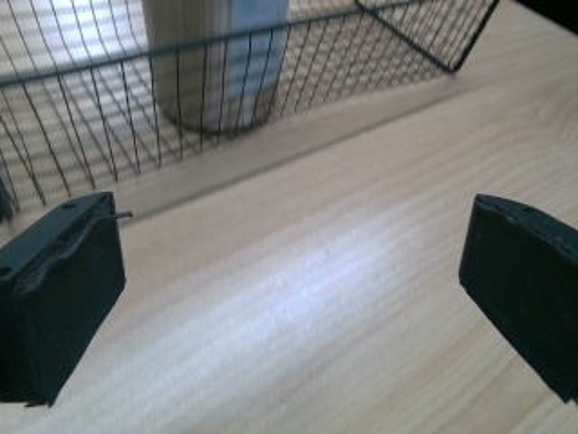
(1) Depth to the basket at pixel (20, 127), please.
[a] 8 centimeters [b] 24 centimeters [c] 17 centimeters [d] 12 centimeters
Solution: b
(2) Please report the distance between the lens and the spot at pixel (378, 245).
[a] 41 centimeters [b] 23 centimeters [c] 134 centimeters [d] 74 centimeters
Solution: b
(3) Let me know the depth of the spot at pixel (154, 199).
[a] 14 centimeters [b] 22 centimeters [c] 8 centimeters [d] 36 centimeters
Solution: b
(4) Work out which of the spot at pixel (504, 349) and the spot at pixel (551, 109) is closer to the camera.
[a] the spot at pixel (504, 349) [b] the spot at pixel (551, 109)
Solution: a
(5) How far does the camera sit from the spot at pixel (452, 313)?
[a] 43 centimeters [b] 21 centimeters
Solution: b
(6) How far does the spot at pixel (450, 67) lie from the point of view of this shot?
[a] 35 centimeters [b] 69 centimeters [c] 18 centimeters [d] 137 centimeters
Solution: a
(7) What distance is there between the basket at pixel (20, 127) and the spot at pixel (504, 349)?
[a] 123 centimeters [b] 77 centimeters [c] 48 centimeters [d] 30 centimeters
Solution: d
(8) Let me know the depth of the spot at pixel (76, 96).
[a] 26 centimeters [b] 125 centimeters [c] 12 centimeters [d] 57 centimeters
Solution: a
